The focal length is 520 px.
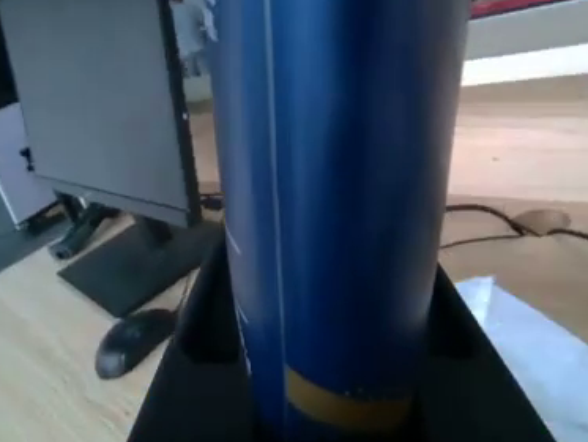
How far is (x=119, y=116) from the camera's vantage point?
489 millimetres

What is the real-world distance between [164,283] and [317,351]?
1.742 ft

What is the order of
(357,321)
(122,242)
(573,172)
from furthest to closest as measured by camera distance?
(122,242) > (573,172) > (357,321)

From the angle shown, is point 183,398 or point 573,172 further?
point 573,172

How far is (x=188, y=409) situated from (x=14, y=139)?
123.9cm

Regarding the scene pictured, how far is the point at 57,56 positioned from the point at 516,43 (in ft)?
1.600

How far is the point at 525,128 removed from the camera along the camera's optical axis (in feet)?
1.530

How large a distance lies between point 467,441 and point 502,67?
362 millimetres

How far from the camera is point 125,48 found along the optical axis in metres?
0.441

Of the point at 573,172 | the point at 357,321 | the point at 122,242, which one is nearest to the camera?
the point at 357,321

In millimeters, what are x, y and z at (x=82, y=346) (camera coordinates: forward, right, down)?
(513, -213, 127)

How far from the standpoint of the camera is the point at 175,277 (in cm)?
57.6

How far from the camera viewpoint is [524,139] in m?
0.473

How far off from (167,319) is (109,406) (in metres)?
0.102

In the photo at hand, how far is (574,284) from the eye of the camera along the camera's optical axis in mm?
395

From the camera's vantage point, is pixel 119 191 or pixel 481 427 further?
pixel 119 191

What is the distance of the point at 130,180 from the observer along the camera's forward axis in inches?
20.14

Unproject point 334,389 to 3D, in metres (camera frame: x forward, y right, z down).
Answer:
(0.064, 0.005, 0.021)

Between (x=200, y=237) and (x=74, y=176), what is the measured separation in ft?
0.596

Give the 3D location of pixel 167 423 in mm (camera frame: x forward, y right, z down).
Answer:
(69, -17, 27)

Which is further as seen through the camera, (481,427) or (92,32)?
(92,32)

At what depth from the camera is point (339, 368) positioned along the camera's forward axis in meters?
0.063

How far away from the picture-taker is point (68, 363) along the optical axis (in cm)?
49.4
